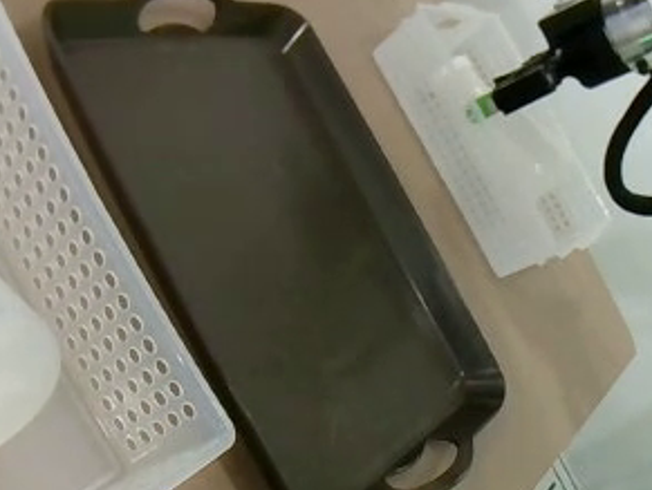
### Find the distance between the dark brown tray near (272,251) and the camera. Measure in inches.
22.3

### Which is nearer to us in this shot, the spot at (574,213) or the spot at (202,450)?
spot at (202,450)

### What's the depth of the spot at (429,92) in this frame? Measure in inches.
31.3

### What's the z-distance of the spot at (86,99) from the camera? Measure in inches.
20.1

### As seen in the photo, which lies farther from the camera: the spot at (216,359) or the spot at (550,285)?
spot at (550,285)

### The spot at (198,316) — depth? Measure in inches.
19.2

